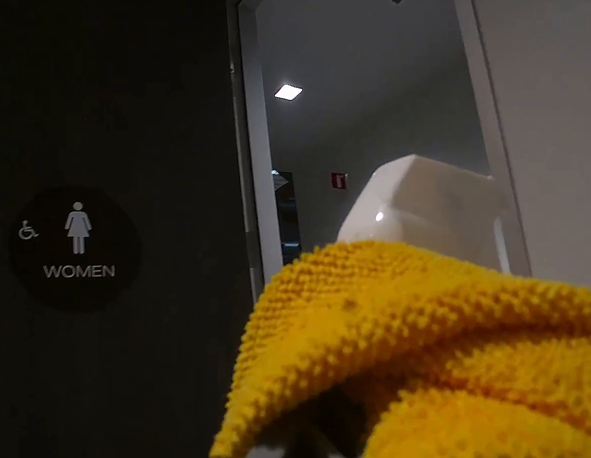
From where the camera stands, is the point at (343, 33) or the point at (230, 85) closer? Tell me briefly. I'd say the point at (230, 85).
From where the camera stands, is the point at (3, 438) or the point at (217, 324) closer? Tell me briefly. I'd say the point at (3, 438).
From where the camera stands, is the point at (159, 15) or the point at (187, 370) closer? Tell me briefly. I'd say the point at (187, 370).
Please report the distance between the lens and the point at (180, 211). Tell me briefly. 1.37 m, roughly.
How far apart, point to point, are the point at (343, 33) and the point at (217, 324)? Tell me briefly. They're about 1.74 m apart.
